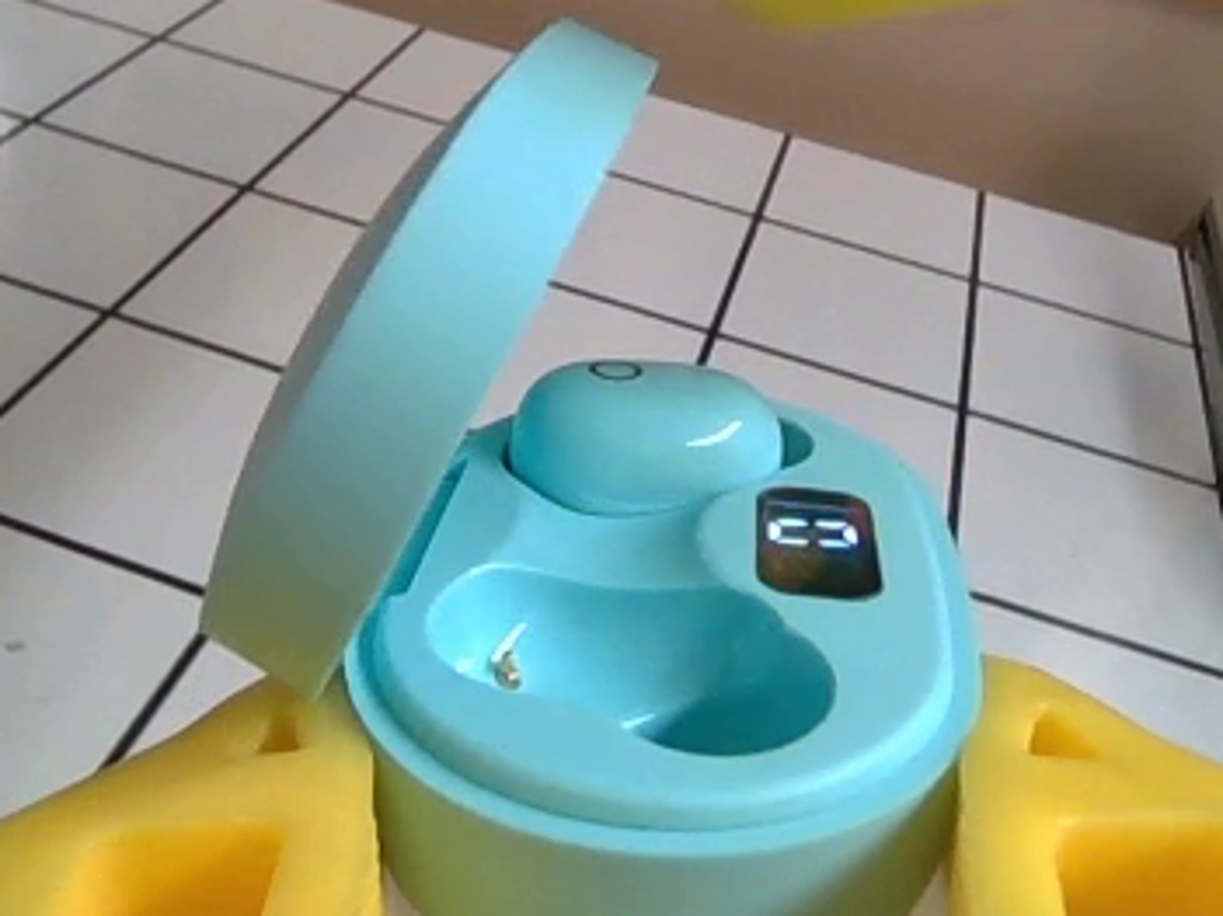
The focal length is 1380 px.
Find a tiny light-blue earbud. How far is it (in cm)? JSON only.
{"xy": [611, 437], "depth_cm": 9.9}
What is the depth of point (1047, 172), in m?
0.747
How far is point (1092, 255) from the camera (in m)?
0.653
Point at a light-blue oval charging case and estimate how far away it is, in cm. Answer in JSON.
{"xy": [705, 698], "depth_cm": 8.8}
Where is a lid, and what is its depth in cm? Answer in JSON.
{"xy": [409, 336], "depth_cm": 7.4}
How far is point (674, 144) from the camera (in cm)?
67.1
